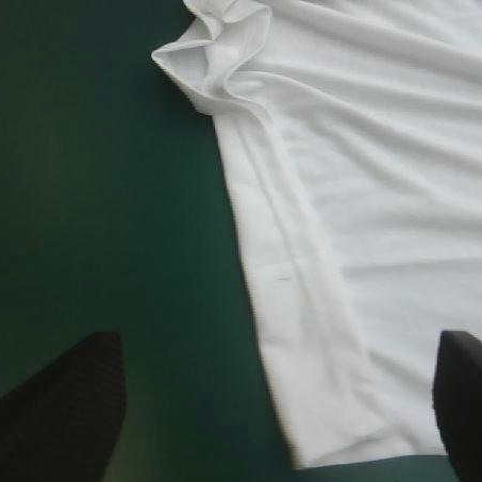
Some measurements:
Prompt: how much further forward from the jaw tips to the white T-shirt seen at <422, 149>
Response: 272 millimeters.

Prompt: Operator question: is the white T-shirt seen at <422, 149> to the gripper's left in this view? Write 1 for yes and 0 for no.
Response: 0

